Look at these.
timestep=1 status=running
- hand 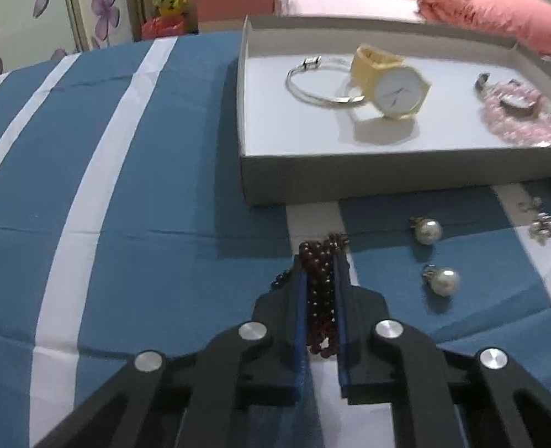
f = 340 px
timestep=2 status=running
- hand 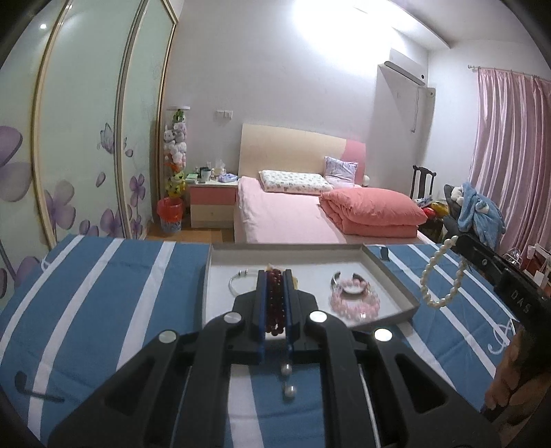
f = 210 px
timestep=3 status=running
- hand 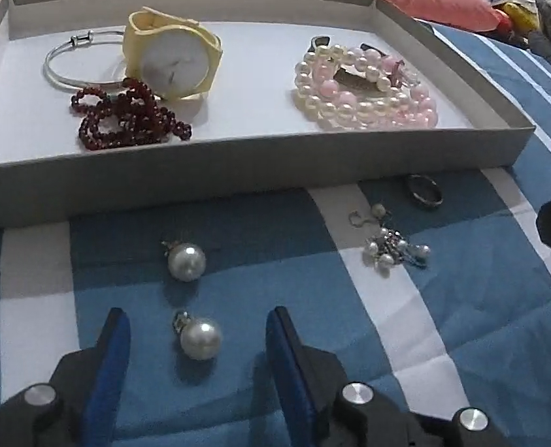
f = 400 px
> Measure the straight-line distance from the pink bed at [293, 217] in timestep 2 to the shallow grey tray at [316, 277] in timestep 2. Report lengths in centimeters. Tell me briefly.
101.3 cm
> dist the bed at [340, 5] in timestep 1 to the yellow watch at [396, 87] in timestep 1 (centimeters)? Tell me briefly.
Approximately 131.2 cm.
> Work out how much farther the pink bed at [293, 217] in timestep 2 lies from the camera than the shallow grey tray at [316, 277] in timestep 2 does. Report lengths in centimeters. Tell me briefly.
Roughly 100.3 cm farther from the camera.
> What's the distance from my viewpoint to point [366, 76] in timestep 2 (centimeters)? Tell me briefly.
About 187.6 cm from the camera.
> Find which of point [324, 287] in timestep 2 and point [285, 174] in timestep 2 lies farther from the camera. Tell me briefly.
Point [285, 174] in timestep 2, by depth.
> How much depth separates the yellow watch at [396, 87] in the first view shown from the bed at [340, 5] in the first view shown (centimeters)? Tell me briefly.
Looks like 100.1 cm.
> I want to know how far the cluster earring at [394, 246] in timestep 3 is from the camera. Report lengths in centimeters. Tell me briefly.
Depth: 16.4 cm.
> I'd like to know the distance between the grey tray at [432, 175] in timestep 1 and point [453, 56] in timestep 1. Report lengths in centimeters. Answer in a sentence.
They're about 21.7 cm apart.
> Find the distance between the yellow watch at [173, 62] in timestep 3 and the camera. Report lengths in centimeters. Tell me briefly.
Close to 17.9 cm.
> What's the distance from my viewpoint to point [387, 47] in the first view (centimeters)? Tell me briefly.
About 28.4 cm from the camera.
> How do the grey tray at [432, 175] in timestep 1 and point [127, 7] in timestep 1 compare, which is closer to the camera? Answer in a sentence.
The grey tray at [432, 175] in timestep 1 is nearer.
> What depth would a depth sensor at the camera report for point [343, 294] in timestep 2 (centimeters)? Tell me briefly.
About 31.7 cm.
